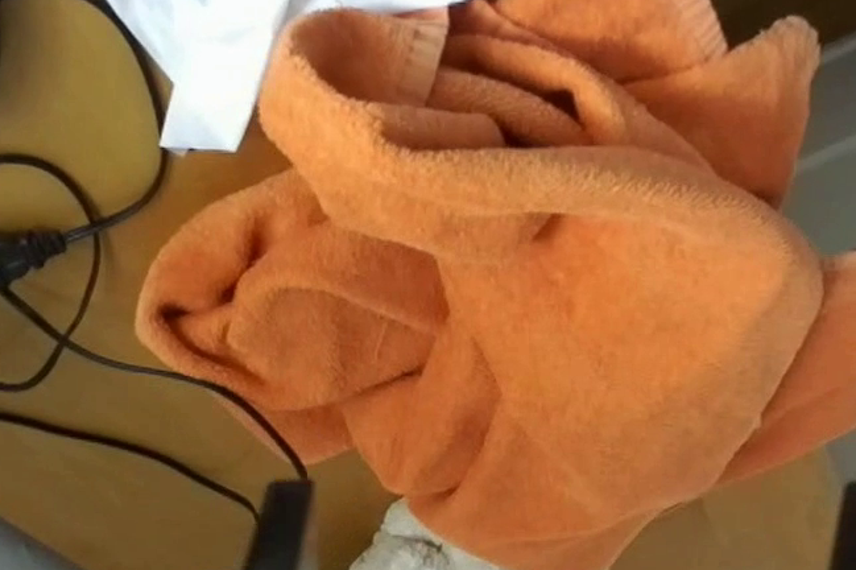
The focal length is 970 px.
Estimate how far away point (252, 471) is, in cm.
62.3
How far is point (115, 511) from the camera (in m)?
0.65
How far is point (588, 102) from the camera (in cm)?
38.2
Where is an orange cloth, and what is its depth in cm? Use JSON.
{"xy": [592, 317], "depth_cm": 41.7}
